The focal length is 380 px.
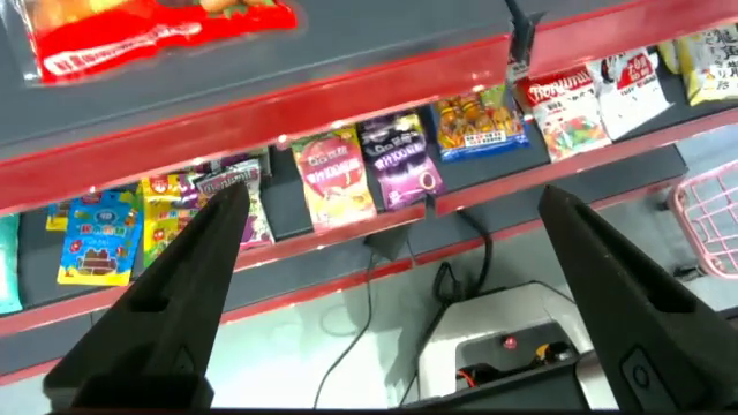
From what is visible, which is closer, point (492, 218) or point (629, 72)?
point (629, 72)

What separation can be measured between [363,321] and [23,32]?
0.970 meters

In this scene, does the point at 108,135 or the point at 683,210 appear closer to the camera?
the point at 108,135

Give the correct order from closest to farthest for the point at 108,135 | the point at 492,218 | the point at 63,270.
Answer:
the point at 108,135
the point at 63,270
the point at 492,218

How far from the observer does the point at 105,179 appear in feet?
0.900

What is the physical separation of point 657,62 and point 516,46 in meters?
0.682

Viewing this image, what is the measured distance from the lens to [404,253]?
1054 millimetres

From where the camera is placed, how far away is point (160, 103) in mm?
252

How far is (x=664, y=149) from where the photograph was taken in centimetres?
111.9

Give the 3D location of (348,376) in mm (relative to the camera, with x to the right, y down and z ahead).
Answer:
(-57, 456, 1080)

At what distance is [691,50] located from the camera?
28.51 inches

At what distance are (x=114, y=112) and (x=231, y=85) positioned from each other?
79mm

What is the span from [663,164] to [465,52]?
1.169 m

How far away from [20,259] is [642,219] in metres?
1.593

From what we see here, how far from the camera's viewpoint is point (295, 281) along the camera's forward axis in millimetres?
1018

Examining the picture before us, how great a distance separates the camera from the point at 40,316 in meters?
0.638

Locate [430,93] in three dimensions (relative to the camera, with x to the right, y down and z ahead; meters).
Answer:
(0.047, -0.094, 0.286)

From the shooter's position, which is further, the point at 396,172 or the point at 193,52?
the point at 396,172

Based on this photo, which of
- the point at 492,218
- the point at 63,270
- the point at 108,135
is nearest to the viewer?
the point at 108,135

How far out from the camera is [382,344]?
109.5cm

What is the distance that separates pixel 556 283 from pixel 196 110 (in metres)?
1.172

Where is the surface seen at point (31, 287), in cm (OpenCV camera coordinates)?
(-58.7, 12.2, 65.4)

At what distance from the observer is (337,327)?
1091mm
